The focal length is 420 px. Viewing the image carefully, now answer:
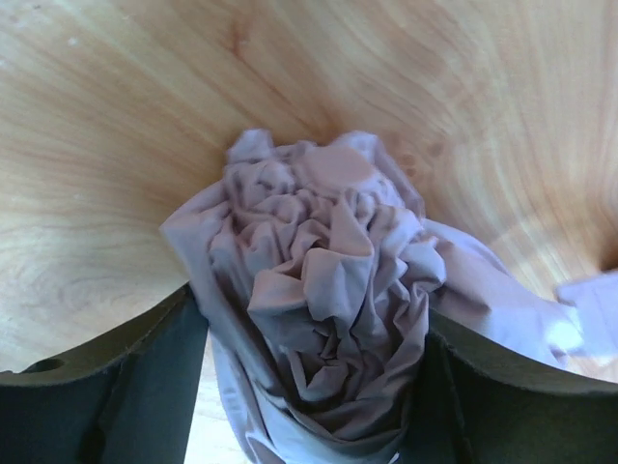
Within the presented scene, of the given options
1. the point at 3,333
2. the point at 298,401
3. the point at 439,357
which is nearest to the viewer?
the point at 439,357

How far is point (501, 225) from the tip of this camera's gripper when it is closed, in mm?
101

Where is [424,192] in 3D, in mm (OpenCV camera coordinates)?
(43, -15, 157)

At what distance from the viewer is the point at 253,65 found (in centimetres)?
10.7

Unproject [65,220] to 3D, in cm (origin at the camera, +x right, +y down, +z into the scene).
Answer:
(-7.0, -0.3, 11.7)

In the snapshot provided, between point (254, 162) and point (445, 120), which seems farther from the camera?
point (445, 120)

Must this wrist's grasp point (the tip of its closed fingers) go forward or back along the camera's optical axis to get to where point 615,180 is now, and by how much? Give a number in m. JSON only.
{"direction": "forward", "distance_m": 0.044}

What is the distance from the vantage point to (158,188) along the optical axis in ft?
0.395

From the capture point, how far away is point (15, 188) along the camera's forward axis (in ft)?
0.350

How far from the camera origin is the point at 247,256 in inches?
4.20

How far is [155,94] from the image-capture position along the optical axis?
10.4cm

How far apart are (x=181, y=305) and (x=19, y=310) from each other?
6.3cm

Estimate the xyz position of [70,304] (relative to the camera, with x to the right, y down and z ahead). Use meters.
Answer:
(-0.080, 0.024, 0.136)

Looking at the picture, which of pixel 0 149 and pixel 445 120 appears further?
pixel 445 120

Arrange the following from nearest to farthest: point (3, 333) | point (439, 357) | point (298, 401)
point (439, 357) < point (298, 401) < point (3, 333)

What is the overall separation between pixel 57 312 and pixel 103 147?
0.212 ft

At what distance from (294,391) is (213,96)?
81 mm

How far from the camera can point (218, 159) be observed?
0.121 m

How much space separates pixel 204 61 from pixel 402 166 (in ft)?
0.245

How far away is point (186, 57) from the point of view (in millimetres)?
101

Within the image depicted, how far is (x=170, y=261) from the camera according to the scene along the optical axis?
0.138 metres

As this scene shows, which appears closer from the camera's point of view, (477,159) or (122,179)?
(122,179)

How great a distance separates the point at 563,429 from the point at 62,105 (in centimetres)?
11.5

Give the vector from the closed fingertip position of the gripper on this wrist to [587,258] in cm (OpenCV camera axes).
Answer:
(15.9, -0.4, 8.3)

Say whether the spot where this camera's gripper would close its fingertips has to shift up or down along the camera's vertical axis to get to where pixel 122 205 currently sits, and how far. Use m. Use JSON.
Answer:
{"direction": "up", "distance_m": 0.027}

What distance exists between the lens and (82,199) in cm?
11.5

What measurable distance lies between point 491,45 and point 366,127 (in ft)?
0.144
